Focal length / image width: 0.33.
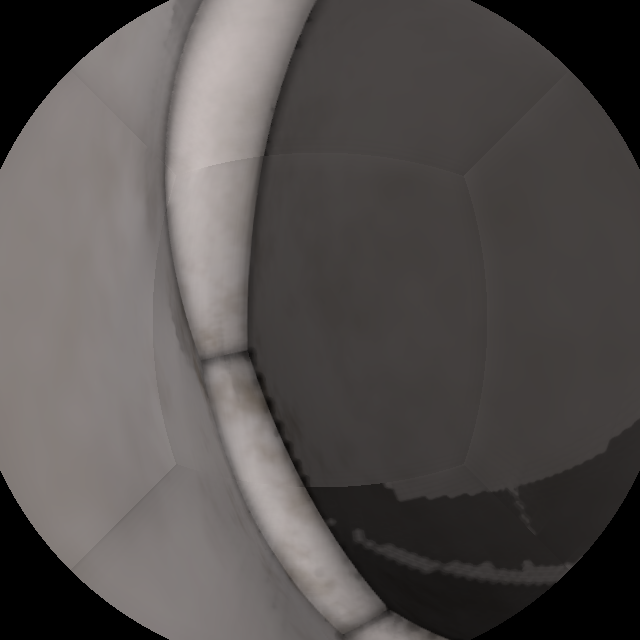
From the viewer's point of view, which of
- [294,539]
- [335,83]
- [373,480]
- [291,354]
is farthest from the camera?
[294,539]

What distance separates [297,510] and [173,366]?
298 mm

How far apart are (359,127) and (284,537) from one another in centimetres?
45.0

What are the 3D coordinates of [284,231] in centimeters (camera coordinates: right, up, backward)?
(-2.7, 6.7, -15.0)

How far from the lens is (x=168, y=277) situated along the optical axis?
17.1 centimetres

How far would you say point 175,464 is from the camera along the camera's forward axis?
70 mm

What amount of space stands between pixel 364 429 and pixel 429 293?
82 mm

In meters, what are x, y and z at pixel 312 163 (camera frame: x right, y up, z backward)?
(-0.004, 0.091, -0.100)

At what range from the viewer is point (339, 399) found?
0.404 feet

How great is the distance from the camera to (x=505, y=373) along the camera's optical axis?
1.62 inches

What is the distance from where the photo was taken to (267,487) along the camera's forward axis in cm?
25.9

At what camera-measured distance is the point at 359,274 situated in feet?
0.291

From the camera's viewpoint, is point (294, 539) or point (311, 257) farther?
point (294, 539)

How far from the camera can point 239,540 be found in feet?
0.299

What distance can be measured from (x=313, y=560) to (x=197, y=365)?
37.9 centimetres

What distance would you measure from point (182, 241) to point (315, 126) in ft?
0.619

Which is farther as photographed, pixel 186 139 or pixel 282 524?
pixel 282 524

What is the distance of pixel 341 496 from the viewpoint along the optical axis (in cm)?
15.2

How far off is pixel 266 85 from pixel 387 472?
1.019ft

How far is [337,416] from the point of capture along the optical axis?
12.9 cm

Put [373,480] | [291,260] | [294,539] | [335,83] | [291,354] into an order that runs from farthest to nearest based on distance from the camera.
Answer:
[294,539] → [291,354] → [291,260] → [373,480] → [335,83]

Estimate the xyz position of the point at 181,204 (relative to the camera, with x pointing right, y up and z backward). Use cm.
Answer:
(-14.2, 11.9, -16.4)
